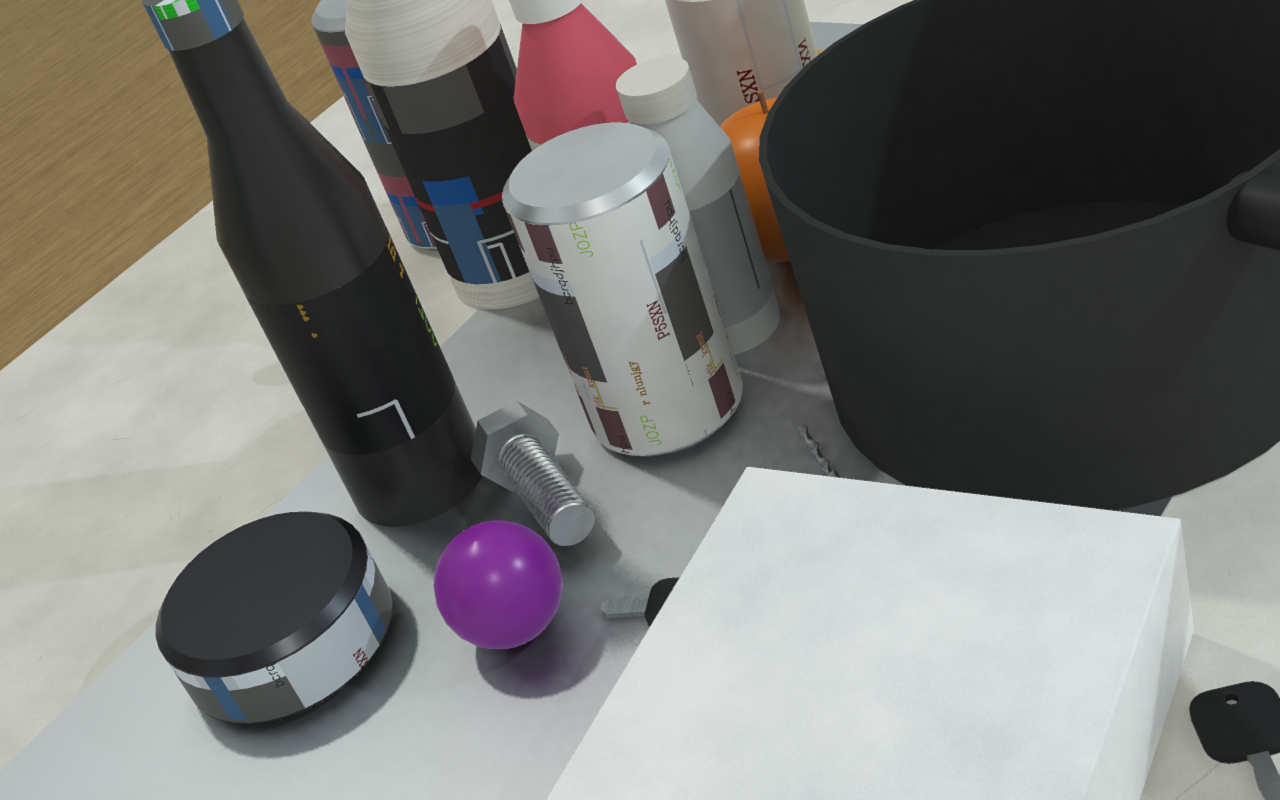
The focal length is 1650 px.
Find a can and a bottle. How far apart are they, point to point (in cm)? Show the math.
Can: at (274, 617), depth ≈ 60.2 cm
Bottle: at (322, 277), depth ≈ 60.8 cm
Difference across the image ≈ 12.6 cm
Depth difference = 60.8 - 60.2 = 0.6 cm
Total distance = sqrt(difference across the image^2 + depth difference^2) = sqrt(12.6^2 + 0.6^2) = 12.6 cm
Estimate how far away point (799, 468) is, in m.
0.64
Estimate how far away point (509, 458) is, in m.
0.66
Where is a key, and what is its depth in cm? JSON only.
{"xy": [1241, 729], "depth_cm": 48.7}
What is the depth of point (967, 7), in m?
0.67
